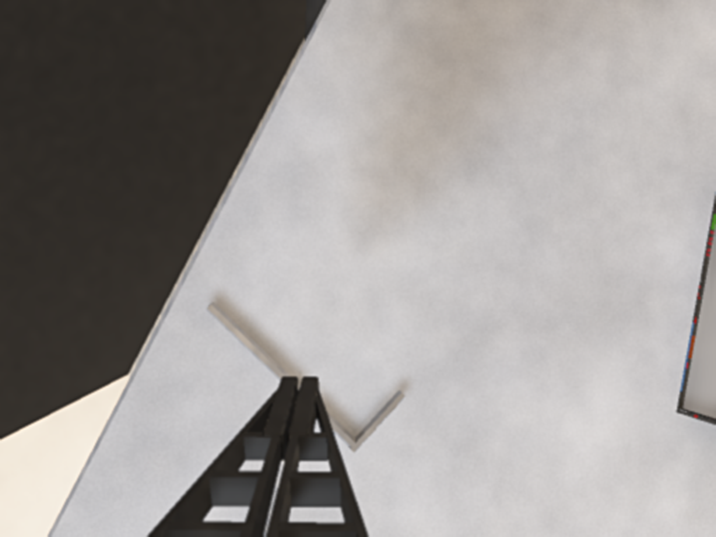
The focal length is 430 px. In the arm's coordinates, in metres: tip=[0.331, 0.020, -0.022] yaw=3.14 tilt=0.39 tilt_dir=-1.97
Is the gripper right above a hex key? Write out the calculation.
Hex key: at (278, 371)
Going straight down, the gripper lands at: (299, 363)
Error right in the image: about -0.007 m
Error up in the image: about -0.002 m
Image right, in the arm's axes = (cos(yaw), sin(yaw)) = (cos(3.14), sin(3.14)) = (-1.000, 0.002)
Image up, in the arm's axes = (-sin(yaw), cos(yaw)) = (-0.002, -1.000)
Move = error right * image right + error up * image up = -0.007 * (-1.000, 0.002) + (-0.002) * (-0.002, -1.000) = (0.007, 0.002) m
New position = tip + move = (0.331, 0.020) + (0.007, 0.002) = (0.338, 0.022) m
Length of the move = sqrt(0.007^2 + 0.002^2) = 0.007 m
Lined up (within 0.02 m)? 0.007 < 0.02, so yes
